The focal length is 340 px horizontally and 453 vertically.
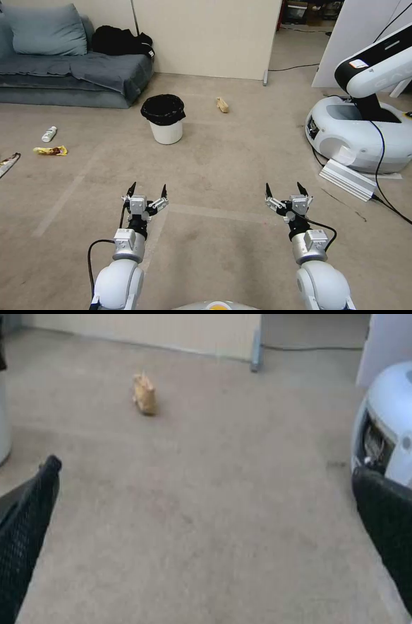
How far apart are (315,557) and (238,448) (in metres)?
0.382

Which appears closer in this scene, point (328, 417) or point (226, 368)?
point (328, 417)

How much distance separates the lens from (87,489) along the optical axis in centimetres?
77.3

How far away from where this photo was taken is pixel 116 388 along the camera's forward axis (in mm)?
1255

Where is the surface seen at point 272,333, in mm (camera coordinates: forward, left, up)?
(2265, -420, 645)

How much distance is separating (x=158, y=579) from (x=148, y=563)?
36 millimetres

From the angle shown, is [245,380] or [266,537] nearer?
[266,537]

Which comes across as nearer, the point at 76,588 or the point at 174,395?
the point at 76,588

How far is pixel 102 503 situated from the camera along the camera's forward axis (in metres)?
0.744

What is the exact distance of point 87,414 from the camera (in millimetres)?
1072

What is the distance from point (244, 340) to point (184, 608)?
1.303m

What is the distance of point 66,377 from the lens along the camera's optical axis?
1.286 metres

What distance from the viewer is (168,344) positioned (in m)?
1.719

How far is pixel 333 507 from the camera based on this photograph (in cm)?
83.5

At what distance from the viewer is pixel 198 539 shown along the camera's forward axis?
693mm

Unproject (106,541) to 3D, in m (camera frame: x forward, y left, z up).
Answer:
(0.657, 0.194, -0.106)

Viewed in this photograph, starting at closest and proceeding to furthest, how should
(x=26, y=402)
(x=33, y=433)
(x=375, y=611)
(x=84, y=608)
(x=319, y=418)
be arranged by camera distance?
1. (x=84, y=608)
2. (x=375, y=611)
3. (x=33, y=433)
4. (x=26, y=402)
5. (x=319, y=418)

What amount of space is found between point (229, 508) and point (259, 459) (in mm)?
231

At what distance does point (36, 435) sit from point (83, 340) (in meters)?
0.849

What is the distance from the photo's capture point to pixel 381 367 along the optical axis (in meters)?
1.581

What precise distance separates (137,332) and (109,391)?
0.577 meters

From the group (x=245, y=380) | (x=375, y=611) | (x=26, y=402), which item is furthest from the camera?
(x=245, y=380)

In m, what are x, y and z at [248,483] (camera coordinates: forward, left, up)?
(0.876, -0.105, -0.027)
